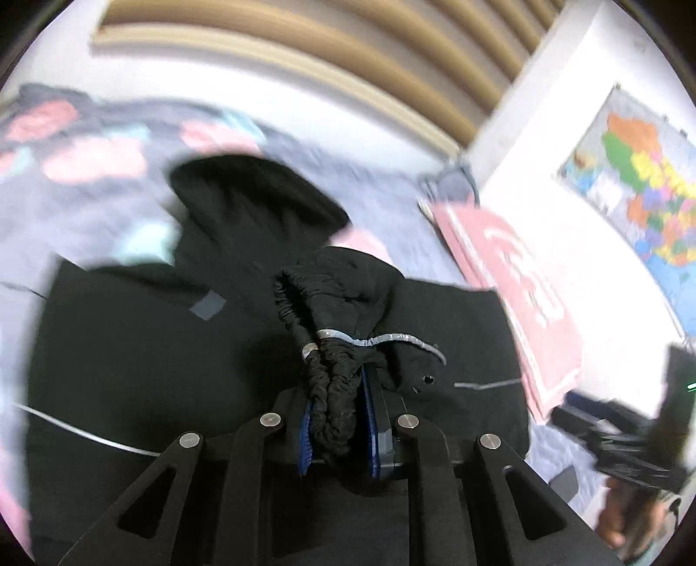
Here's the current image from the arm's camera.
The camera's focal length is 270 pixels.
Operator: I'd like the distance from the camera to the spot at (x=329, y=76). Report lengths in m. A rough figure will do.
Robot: About 0.58m.
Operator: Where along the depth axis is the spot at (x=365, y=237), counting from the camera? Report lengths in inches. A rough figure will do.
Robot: 21in or so.
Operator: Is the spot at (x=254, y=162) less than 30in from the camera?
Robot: yes
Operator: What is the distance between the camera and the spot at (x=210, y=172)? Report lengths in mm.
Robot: Roughly 306mm from the viewpoint.
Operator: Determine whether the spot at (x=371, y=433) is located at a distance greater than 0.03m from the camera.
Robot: yes
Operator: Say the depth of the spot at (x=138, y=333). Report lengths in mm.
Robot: It's roughly 180mm from the lens.
